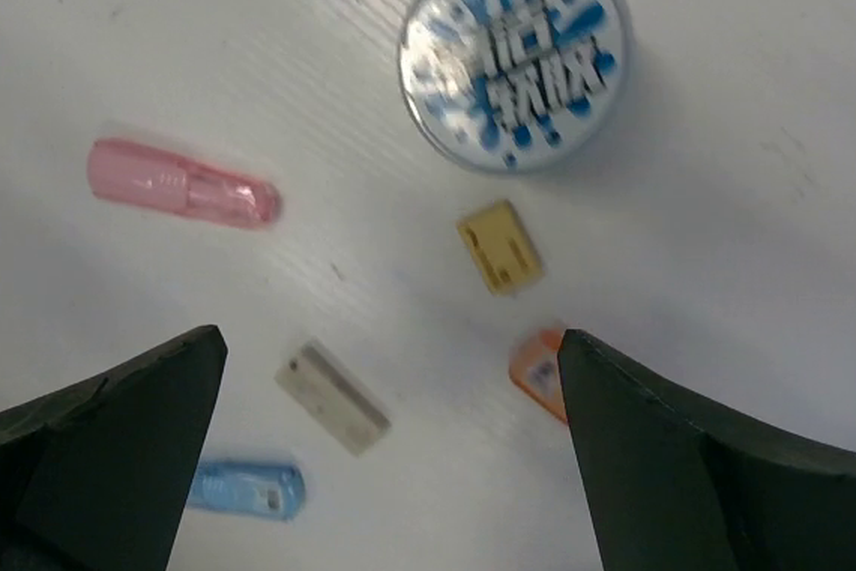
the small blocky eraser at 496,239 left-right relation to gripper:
right
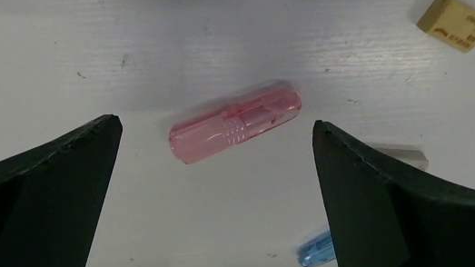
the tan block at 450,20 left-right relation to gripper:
right
